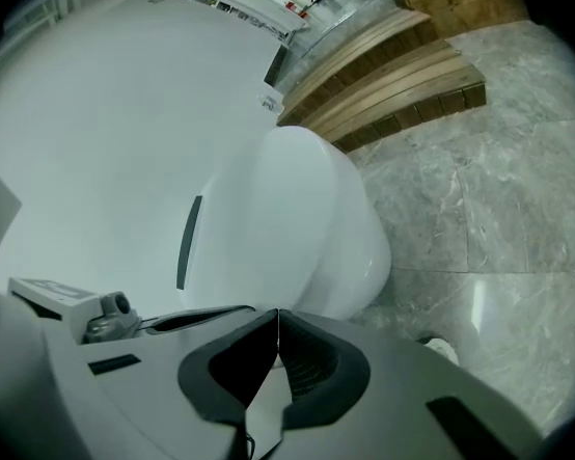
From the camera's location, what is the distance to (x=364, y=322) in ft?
1.469

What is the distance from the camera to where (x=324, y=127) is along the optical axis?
0.699 m

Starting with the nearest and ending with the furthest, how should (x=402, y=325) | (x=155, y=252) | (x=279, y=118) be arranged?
(x=402, y=325), (x=155, y=252), (x=279, y=118)

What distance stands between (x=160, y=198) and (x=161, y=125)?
1.216 ft

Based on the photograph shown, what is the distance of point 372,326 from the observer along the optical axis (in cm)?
42.6

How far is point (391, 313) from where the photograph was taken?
395 millimetres

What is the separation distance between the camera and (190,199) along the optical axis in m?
0.618

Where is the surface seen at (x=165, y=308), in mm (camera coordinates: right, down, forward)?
(-512, 332, 510)

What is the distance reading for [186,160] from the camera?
611mm

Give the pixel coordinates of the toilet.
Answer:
[291, 221]

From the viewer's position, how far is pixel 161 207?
1.776 feet

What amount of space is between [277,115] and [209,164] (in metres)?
0.629

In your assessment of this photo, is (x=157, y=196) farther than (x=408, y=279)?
Yes

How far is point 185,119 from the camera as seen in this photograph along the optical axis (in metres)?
0.602

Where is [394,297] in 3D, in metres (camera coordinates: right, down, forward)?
(0.327, 0.201, 0.403)

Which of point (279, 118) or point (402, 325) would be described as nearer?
point (402, 325)

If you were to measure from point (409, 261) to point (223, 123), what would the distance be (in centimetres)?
102.8

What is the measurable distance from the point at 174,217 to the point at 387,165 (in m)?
0.869
